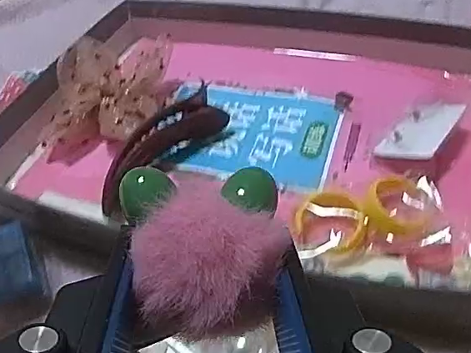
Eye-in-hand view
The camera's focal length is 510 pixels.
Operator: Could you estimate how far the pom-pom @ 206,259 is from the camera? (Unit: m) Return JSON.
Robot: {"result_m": 0.100}
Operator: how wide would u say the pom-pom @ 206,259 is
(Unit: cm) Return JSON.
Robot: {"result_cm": 3.1}
